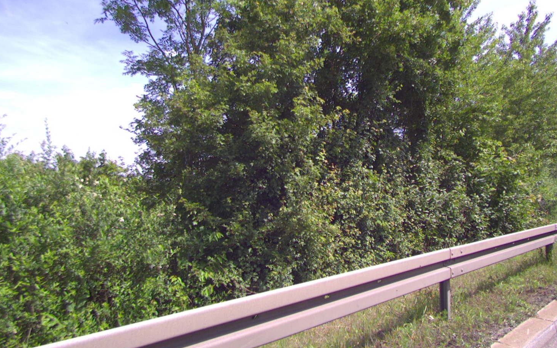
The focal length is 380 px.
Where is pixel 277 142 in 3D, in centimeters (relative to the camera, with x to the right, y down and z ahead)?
(-2, -42, 530)

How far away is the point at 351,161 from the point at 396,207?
158 centimetres

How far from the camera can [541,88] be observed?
563 inches

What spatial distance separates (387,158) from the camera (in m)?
7.85

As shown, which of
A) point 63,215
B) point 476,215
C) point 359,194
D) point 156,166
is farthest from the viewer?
point 476,215

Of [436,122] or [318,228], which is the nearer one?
[318,228]

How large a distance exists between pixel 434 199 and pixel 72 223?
7244 millimetres

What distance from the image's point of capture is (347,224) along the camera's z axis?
6.38 m

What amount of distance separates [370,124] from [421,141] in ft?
6.81

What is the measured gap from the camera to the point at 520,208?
37.6 ft

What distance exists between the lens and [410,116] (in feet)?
31.2

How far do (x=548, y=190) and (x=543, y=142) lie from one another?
236cm

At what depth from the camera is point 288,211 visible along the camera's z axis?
5345mm

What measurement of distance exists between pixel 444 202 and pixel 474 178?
1751 mm

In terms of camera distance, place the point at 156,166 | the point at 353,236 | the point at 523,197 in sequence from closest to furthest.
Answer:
the point at 353,236 < the point at 156,166 < the point at 523,197

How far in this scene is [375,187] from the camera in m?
7.25

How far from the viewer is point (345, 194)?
6.74 meters

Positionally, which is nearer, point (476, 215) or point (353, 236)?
point (353, 236)

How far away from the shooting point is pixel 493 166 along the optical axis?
10.5m

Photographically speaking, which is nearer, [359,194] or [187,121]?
[187,121]

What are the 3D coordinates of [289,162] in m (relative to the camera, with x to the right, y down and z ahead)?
(0.16, -0.17, 5.84)

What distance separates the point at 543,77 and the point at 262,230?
11.8 m

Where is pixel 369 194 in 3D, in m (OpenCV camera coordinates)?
(1.70, 0.36, 7.08)
